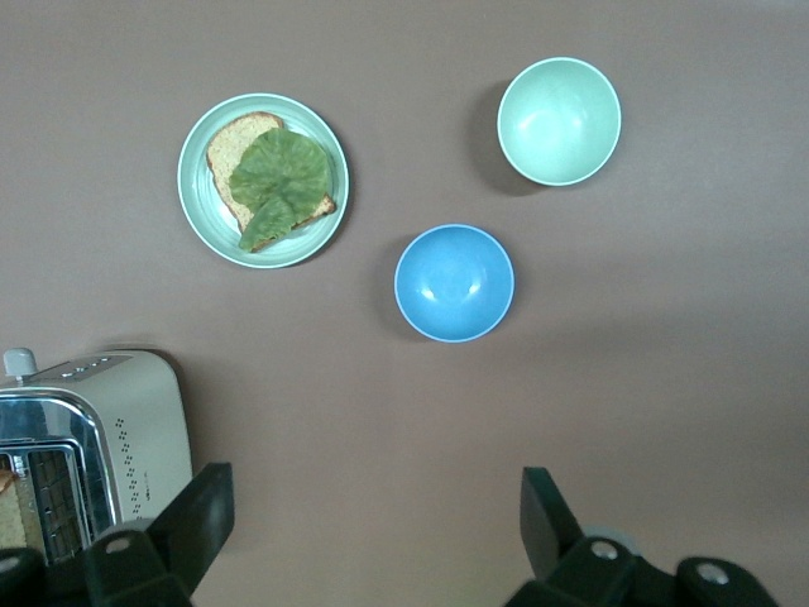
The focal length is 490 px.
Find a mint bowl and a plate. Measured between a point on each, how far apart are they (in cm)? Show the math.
Mint bowl: pixel (558, 123), depth ~ 57.5 cm
Plate: pixel (202, 208), depth ~ 58.2 cm
Difference across the image ~ 43.3 cm
Depth difference = 58.2 - 57.5 = 0.7 cm
Straight-line distance = sqrt(difference across the image**2 + depth difference**2) = sqrt(43.3**2 + 0.7**2) = 43.3 cm
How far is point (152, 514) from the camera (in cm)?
52.6
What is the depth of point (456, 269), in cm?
59.4
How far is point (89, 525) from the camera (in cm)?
47.0
